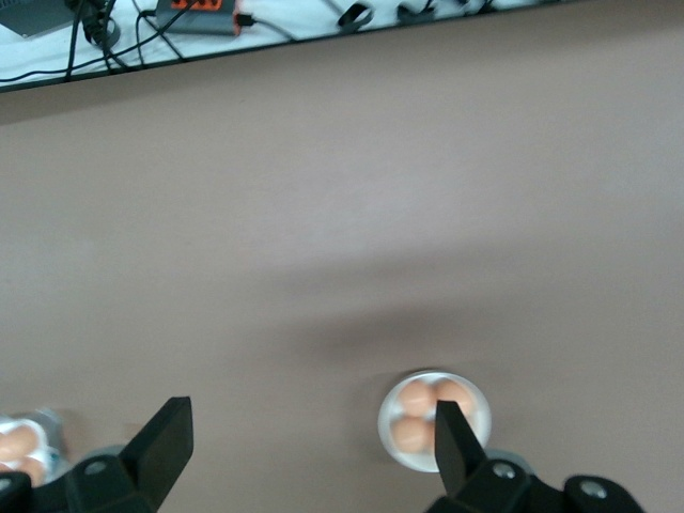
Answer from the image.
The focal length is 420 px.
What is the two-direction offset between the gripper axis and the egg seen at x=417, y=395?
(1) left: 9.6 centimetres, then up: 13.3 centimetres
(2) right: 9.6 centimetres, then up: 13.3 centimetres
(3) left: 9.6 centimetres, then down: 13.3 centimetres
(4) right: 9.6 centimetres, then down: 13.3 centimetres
(4) right: 9.6 centimetres, then down: 13.3 centimetres
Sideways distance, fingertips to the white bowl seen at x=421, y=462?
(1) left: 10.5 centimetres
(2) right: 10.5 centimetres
(2) right: 10.5 centimetres
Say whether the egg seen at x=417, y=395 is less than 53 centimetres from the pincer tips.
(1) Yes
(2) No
(1) Yes
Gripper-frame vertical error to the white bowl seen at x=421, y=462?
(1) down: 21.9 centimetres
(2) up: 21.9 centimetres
(1) down: 21.9 centimetres
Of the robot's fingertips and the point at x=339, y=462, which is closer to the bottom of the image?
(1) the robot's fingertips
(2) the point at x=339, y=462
(2) the point at x=339, y=462
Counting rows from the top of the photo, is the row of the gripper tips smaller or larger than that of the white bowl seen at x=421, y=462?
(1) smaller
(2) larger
(1) smaller
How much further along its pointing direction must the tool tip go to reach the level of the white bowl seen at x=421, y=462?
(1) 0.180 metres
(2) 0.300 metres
(2) 0.300 metres
